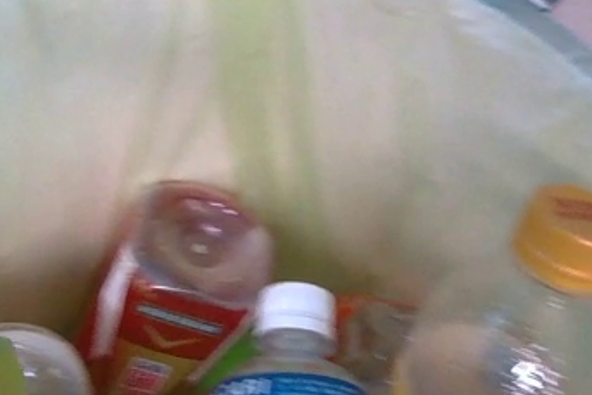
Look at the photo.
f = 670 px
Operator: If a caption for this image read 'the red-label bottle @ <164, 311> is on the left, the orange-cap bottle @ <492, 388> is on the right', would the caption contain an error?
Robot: No
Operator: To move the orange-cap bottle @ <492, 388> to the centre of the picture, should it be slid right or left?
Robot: Left
